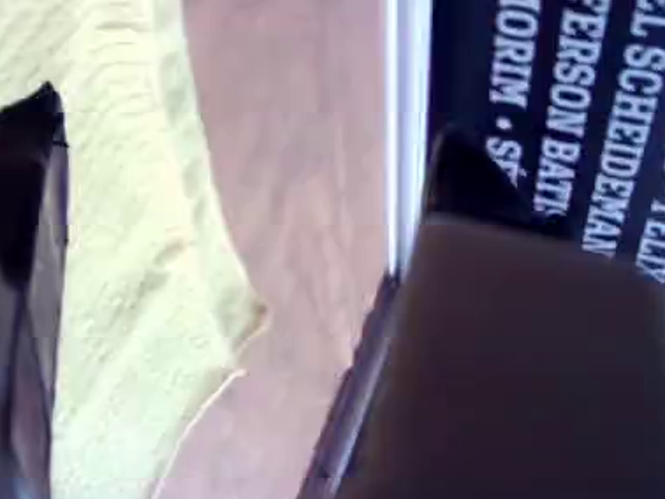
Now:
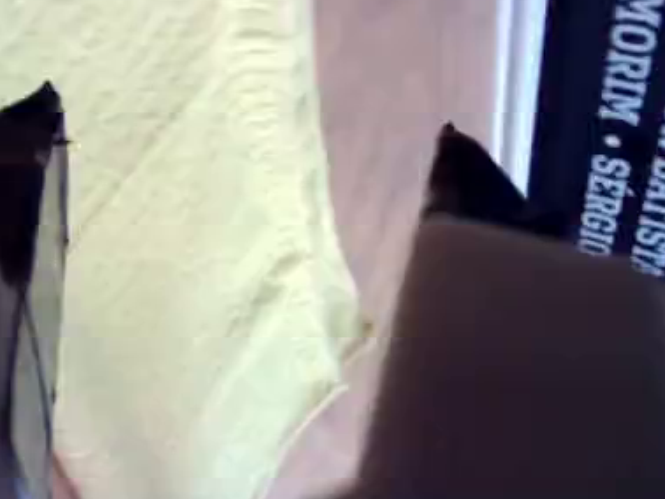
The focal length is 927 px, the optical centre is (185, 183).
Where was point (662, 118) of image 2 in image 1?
[548, 100]
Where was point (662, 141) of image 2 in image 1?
[549, 122]
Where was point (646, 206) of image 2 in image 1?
[539, 185]
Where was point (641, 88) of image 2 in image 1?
[527, 72]
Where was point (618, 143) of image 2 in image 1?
[509, 125]
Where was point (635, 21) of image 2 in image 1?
[518, 7]
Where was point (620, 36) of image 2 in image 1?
[504, 21]
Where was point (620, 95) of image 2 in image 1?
[507, 79]
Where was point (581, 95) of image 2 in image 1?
[471, 80]
